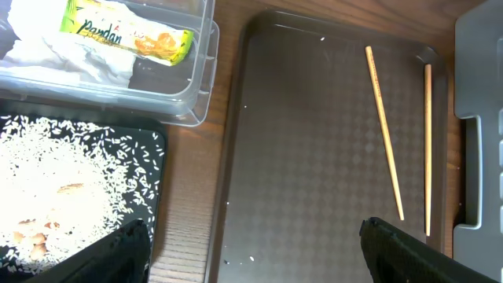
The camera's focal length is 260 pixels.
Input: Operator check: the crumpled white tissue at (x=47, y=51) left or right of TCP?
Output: The answer is left.
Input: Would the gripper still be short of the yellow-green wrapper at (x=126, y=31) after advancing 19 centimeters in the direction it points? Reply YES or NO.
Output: YES
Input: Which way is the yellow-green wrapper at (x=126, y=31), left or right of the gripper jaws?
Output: I'd say left.
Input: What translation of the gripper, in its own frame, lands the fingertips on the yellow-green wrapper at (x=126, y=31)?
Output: Move the gripper 14.7 centimeters left, 5.8 centimeters up and 24.7 centimeters forward.
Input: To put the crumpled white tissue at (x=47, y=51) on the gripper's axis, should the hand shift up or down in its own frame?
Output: It's up in the gripper's frame.
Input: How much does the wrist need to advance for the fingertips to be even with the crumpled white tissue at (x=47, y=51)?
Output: Close to 21.2 centimeters.
